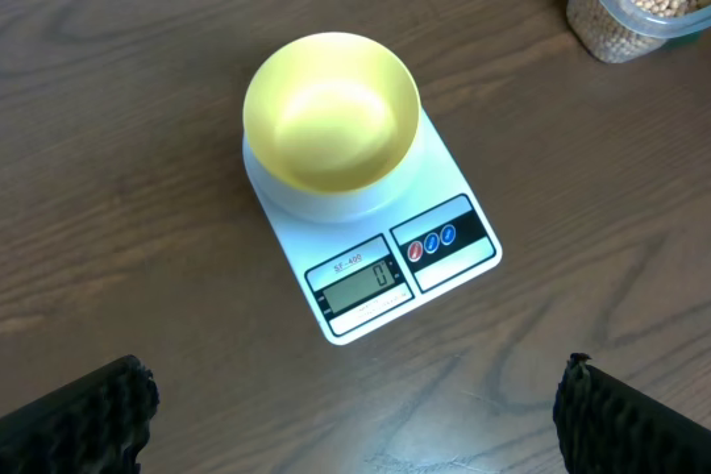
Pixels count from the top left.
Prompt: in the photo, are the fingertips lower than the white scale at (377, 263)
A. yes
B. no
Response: A.

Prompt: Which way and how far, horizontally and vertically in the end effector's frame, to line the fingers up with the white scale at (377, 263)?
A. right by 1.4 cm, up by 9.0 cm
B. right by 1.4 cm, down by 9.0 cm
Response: B.

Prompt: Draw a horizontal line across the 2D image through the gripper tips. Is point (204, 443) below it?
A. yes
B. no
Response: A.

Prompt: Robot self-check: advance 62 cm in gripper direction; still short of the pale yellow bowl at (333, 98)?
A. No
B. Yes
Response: A.

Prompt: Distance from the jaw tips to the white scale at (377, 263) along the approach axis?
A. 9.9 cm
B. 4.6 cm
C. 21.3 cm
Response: C.

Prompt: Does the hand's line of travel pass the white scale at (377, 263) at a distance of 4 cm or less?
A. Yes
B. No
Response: B.

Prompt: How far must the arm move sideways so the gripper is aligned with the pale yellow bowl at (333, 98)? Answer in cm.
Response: Left by 1.9 cm.

